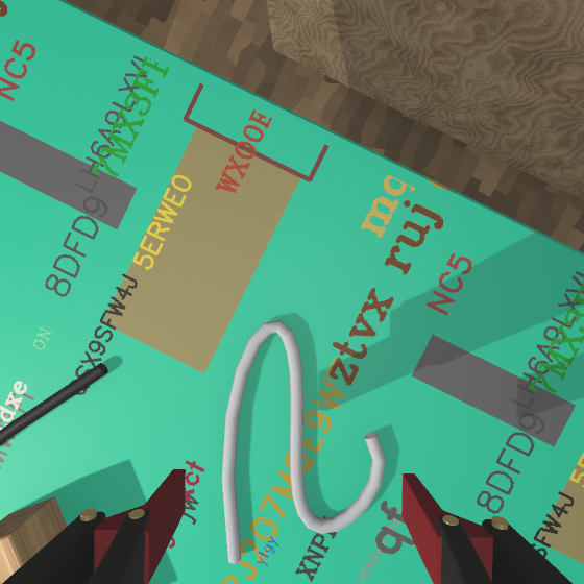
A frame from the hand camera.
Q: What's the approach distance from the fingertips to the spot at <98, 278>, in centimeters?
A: 4.3 centimeters in the pointing direction.
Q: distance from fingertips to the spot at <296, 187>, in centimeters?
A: 13.8 centimeters.
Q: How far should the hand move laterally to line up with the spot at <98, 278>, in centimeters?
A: Should be 9.9 centimeters to the left.
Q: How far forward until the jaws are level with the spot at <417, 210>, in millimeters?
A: Around 41 millimeters forward.
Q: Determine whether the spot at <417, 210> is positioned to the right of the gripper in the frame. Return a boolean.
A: true
